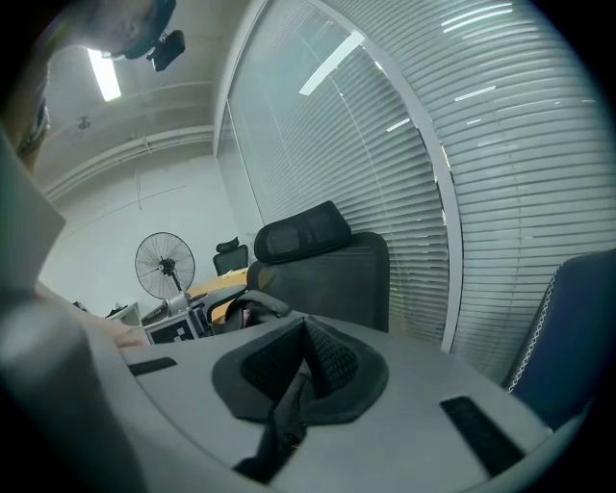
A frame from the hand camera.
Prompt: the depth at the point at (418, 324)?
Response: 0.419 m or so.

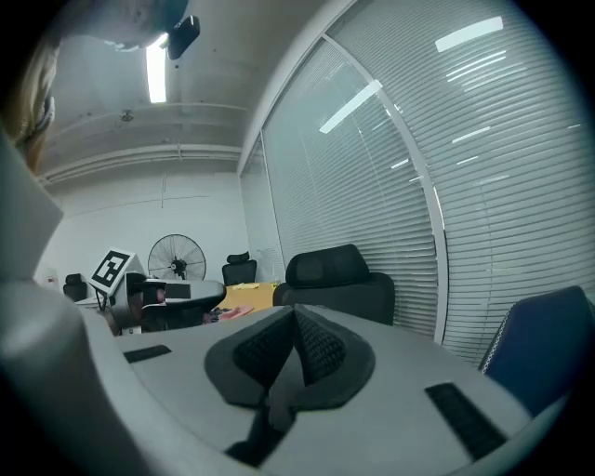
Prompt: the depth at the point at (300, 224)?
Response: 1.001 m or so.

